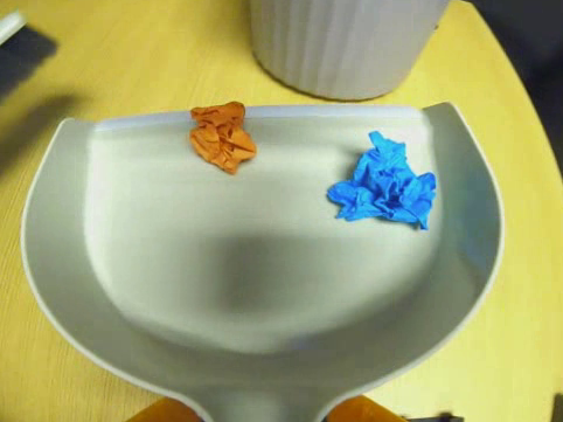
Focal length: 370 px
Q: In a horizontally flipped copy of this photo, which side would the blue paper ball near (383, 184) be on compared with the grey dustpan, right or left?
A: left
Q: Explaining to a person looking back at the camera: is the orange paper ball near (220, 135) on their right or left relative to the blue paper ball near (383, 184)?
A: right
